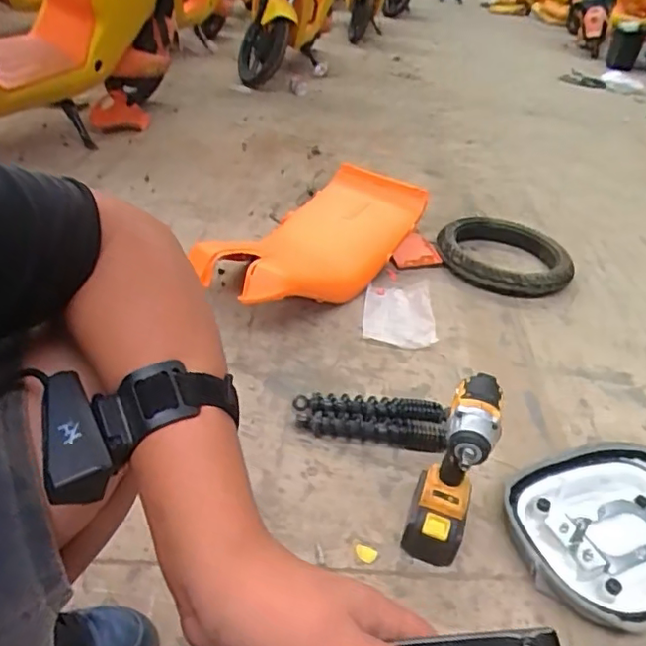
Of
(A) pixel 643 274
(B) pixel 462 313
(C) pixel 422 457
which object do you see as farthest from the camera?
(A) pixel 643 274

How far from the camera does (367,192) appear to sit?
149.0cm

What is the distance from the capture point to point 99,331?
14.00 inches

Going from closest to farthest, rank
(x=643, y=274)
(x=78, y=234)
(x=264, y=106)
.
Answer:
1. (x=78, y=234)
2. (x=643, y=274)
3. (x=264, y=106)

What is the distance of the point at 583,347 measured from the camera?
4.396 feet

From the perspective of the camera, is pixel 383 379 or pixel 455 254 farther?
pixel 455 254

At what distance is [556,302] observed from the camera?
4.871ft

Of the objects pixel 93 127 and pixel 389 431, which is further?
pixel 93 127

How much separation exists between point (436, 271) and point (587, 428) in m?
0.574

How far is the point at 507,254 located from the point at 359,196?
0.482 meters

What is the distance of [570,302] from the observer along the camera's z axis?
59.49 inches

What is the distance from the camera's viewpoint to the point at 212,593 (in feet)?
0.895

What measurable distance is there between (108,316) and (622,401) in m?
1.137

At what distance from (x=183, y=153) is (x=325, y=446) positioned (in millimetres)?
1266

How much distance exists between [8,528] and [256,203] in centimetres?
138.4

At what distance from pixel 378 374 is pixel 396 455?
0.212m

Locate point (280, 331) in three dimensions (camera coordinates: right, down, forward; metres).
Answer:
(-0.091, 0.018, 1.241)

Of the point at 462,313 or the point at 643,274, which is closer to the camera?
the point at 462,313

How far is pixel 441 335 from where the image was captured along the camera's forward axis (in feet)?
4.388

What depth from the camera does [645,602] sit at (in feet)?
2.667

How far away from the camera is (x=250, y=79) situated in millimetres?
2477

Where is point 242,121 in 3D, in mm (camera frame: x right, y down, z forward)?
(-319, -796, 2311)

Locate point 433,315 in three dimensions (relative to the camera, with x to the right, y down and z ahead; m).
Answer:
(0.252, -0.017, 1.338)
